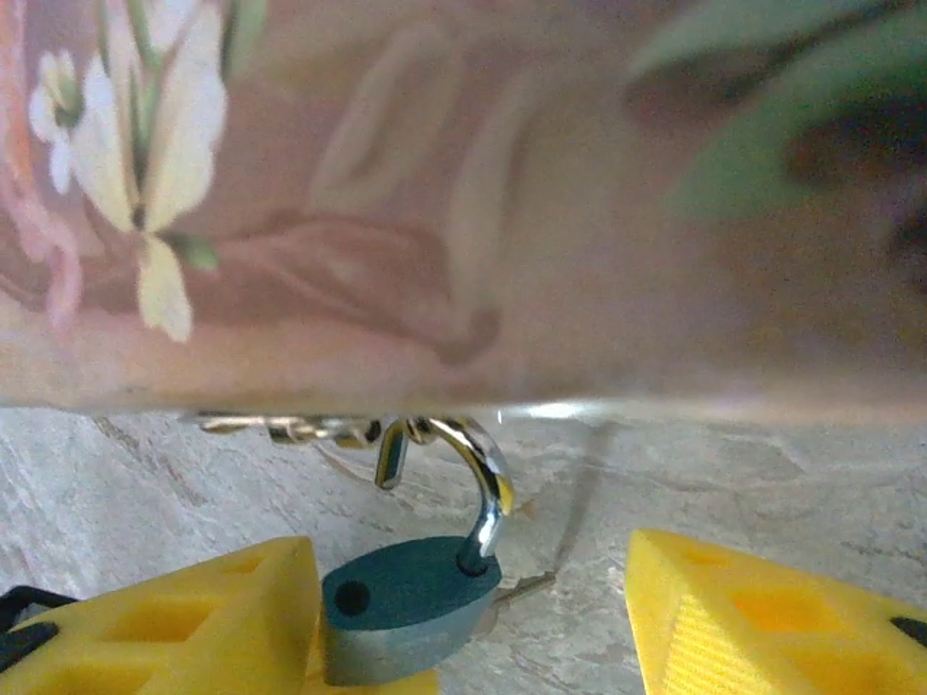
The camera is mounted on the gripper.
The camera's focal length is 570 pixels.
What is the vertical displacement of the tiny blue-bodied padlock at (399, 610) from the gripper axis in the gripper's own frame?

0.1 cm down.

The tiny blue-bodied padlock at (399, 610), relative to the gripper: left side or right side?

Left.

